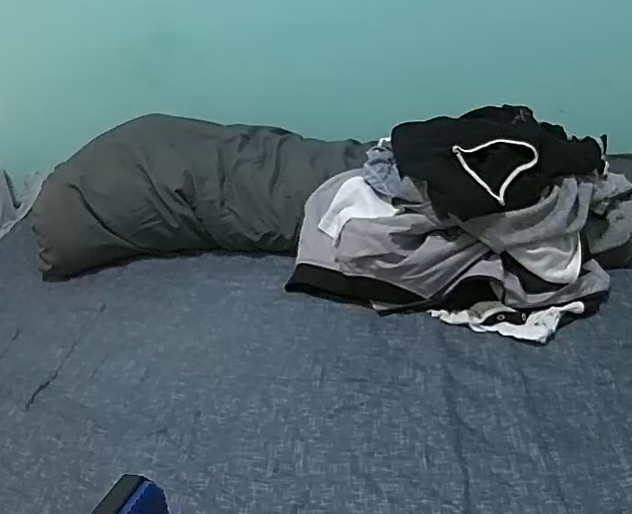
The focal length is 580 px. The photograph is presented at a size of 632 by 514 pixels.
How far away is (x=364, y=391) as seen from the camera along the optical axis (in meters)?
0.73

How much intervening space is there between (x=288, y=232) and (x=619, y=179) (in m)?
0.67

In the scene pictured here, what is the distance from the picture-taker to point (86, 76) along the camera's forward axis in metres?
1.37

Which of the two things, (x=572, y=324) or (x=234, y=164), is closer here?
(x=572, y=324)

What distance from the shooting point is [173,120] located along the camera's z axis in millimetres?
1216

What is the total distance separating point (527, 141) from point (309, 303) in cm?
44.4

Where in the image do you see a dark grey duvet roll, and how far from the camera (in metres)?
[178, 197], 1.054 metres

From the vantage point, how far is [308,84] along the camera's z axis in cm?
133.8

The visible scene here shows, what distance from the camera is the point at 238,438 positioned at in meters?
0.65

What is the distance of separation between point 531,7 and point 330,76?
0.50 m

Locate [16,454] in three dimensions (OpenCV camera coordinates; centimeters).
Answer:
(-37.7, 22.8, 61.3)

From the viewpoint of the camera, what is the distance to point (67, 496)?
0.56m

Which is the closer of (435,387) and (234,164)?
(435,387)

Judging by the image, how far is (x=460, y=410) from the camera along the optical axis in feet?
2.27

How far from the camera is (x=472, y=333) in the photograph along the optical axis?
86.2 centimetres

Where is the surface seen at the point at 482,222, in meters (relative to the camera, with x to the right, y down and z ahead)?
(0.252, -0.055, 0.855)

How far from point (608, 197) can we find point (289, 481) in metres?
0.80

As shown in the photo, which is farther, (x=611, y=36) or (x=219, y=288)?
(x=611, y=36)
